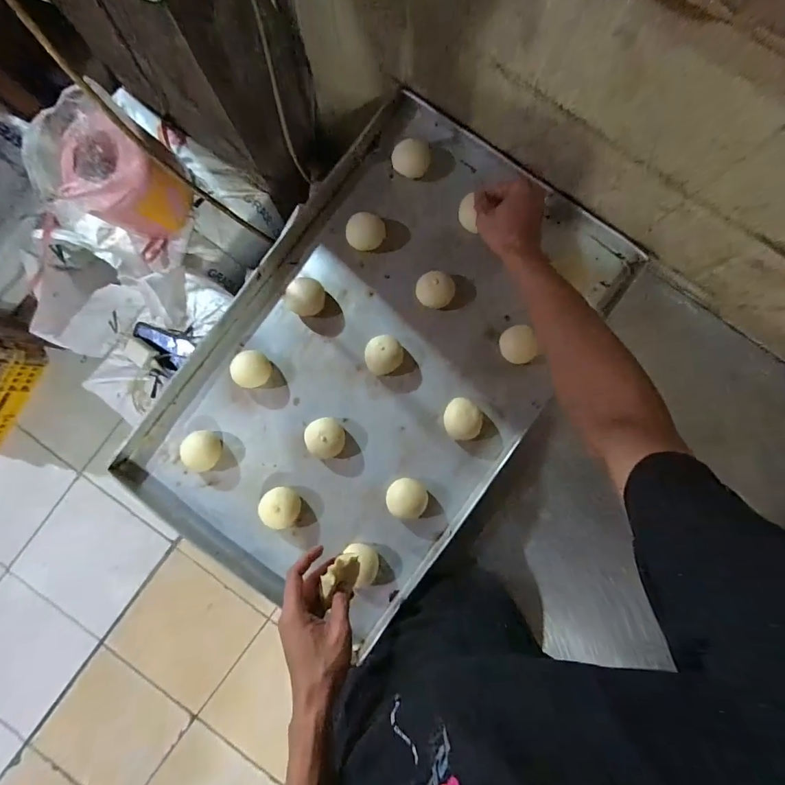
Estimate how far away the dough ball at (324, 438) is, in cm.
56.6
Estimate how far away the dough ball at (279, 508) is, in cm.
55.7
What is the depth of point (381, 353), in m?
0.554
